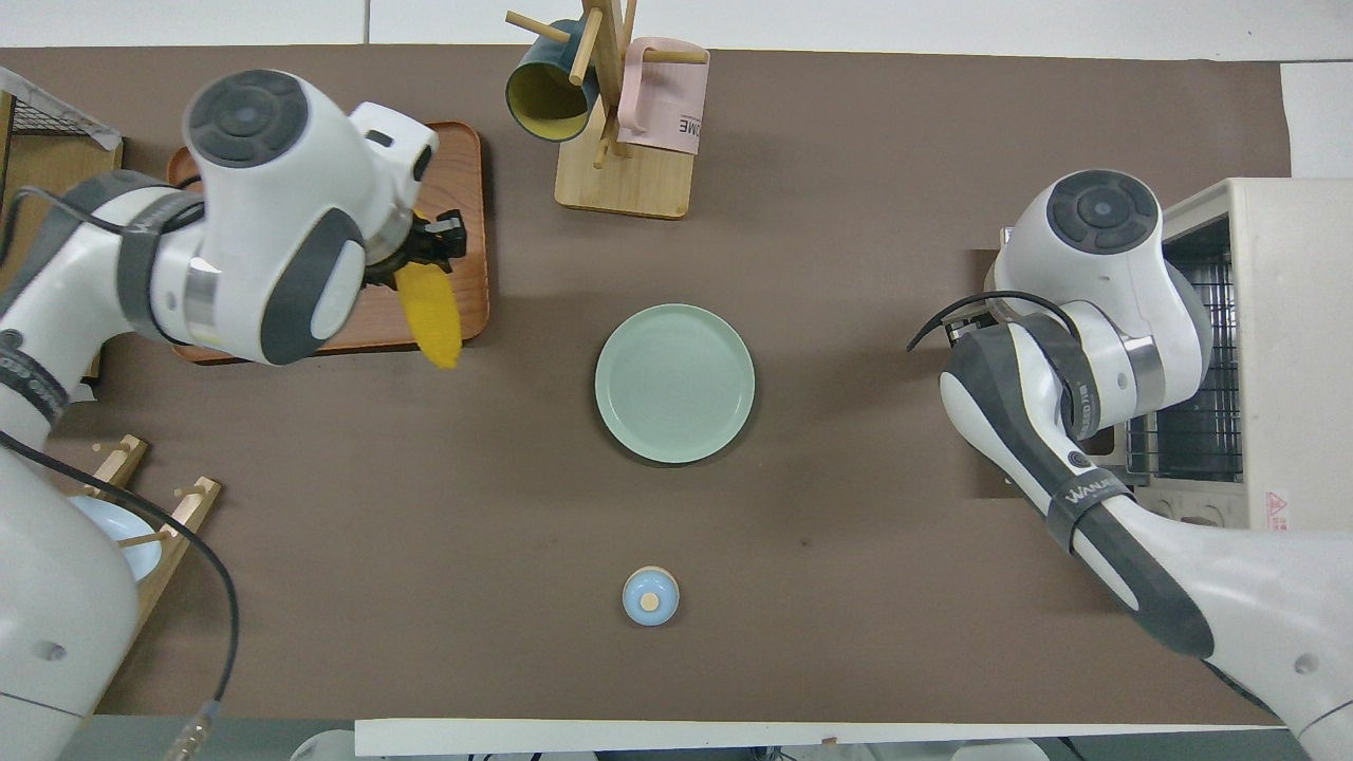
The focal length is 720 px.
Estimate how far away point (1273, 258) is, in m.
0.66
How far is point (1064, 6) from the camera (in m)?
0.90
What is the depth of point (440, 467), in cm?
84.3
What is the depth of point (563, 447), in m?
0.84
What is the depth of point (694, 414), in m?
0.85
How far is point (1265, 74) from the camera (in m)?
0.89
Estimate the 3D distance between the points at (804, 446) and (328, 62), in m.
0.74
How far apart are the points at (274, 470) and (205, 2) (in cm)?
58.6
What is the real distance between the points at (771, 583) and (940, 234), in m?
0.47
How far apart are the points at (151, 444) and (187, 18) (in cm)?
52.4
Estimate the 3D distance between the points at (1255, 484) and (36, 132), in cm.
135.7
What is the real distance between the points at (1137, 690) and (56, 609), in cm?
98.1
